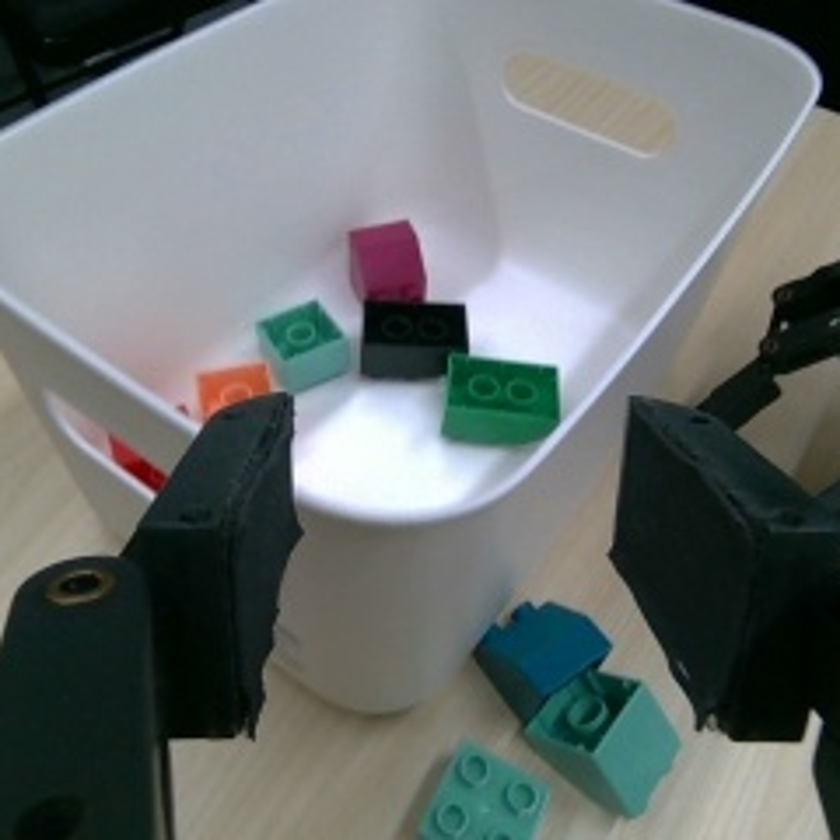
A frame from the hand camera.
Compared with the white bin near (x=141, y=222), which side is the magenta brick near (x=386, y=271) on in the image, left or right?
right
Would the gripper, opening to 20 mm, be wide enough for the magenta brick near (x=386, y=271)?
no
